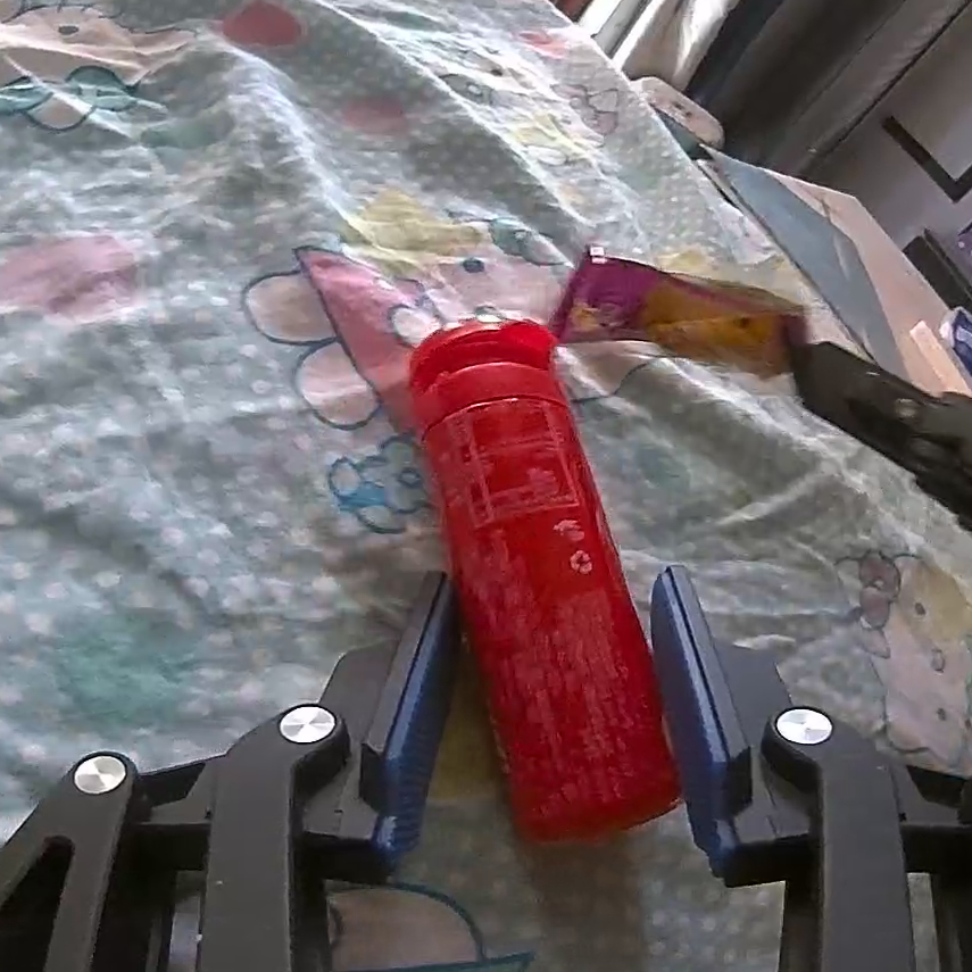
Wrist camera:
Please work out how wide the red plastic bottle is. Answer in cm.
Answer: About 2.7cm.
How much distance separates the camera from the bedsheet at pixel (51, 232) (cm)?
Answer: The depth is 12.0cm.
